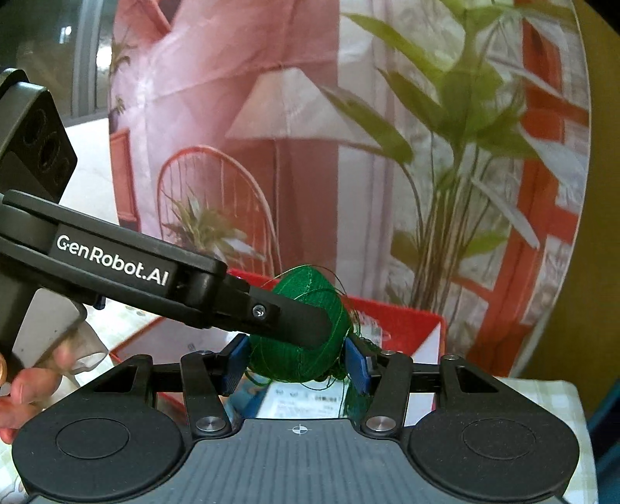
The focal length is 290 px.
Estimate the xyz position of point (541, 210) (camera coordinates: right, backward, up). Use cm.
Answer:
(34.4, -29.2, 8.5)

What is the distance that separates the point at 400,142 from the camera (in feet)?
1.217

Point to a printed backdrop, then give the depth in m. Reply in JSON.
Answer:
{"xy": [291, 116], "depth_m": 0.417}

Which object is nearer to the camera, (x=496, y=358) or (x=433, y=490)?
(x=433, y=490)

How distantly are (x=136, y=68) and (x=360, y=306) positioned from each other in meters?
0.854

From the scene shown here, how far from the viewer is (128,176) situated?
75.3 cm

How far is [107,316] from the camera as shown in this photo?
1.681ft

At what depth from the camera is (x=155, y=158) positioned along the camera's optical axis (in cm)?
64.3

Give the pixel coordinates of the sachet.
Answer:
[310,360]

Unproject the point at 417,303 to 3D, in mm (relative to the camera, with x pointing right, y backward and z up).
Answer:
(214, -480, -56)

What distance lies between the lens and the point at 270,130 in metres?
0.445

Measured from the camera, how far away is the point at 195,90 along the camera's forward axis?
0.502m

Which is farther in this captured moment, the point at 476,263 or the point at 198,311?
the point at 476,263

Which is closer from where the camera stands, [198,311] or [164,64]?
[198,311]

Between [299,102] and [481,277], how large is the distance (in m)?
0.397

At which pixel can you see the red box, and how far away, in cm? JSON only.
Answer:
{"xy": [407, 321], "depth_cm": 32.3}

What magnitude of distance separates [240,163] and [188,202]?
18.9 cm

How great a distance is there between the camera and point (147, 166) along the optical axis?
0.682 metres

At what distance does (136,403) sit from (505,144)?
1.470 ft

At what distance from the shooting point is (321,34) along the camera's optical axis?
33.5cm
